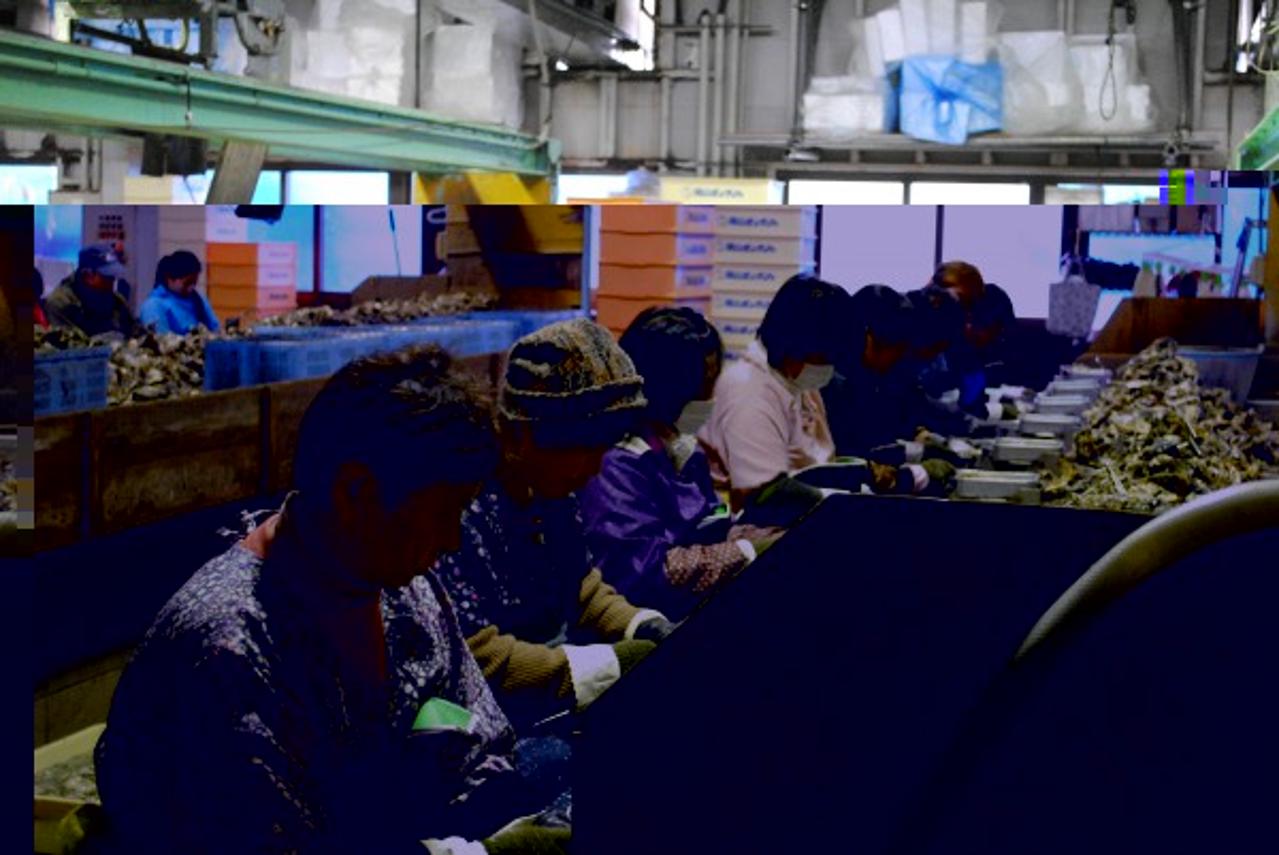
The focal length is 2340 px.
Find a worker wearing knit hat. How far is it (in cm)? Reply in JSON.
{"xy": [544, 531], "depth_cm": 421.6}
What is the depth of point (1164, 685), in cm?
398.4
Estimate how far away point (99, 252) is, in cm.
432.4
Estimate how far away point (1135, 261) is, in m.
4.108
